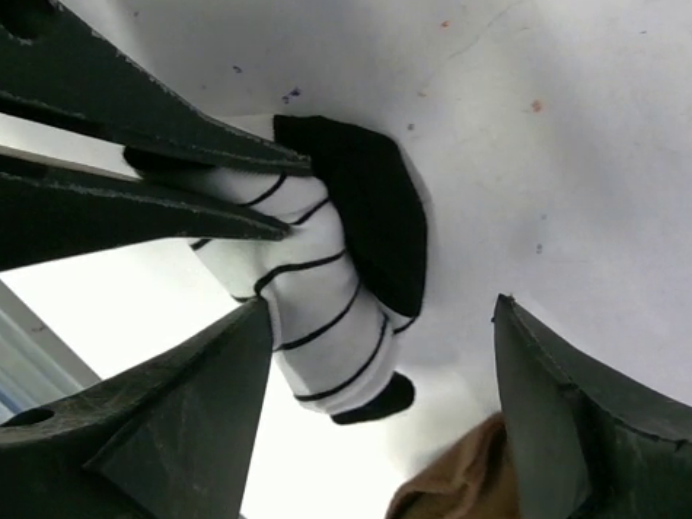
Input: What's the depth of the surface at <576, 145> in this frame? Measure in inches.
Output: 5.1 inches
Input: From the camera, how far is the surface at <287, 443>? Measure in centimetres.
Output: 25.3 centimetres
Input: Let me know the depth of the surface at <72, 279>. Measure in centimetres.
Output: 24.0 centimetres
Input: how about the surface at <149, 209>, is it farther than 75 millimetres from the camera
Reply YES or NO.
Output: YES
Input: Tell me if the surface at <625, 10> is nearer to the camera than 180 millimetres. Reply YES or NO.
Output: YES
